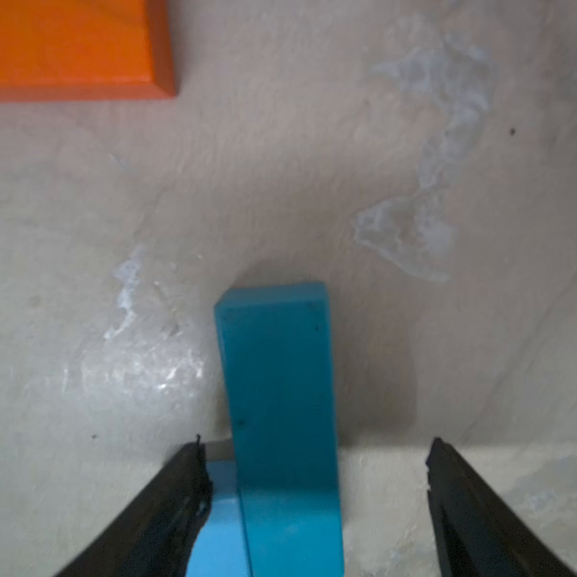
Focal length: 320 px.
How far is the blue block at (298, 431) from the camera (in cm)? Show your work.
Actual size ≈ 2.8 cm
Edge pixels: (232, 435), (334, 429)
Apparent size = √((334 - 232)² + (435 - 429)²) = 102 px
Distance from the camera = focal length · actual size / apparent size = 320 · 2.8 / 102 = 8.8 cm
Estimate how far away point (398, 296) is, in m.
0.099
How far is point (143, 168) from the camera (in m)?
0.086
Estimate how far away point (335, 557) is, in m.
0.100
